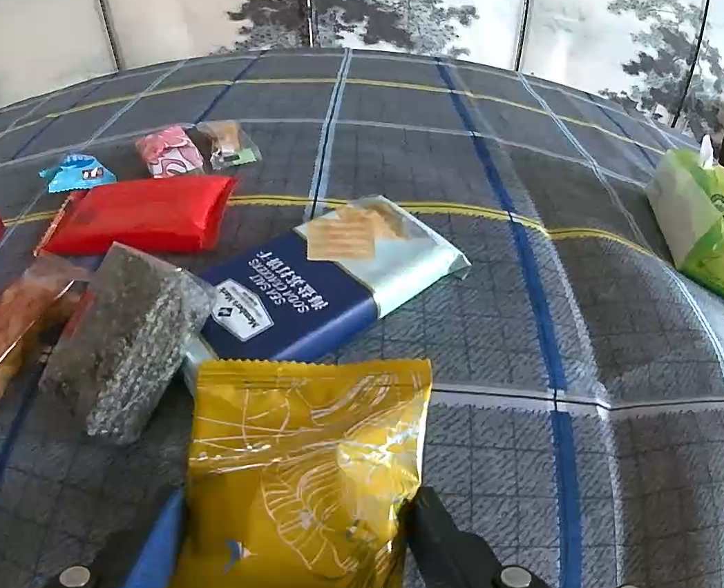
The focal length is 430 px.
camera depth of the surface at <253, 371> (cm):
12.6
farther item, the surface at <334, 564> vs the surface at <528, 510>:
surface at <528, 510>
3D dist the surface at <4, 148> to the surface at <596, 325> (cm):
53.9
measured distance the surface at <546, 508> to the surface at <528, 510> (cm):
0.7
the surface at <631, 412> / the surface at <334, 564> distance (cm):
13.1
closest between the surface at <631, 412> and the surface at <596, 325>:
surface at <631, 412>
range delta the surface at <4, 148> minus the surface at <546, 508> (cm):
20.6
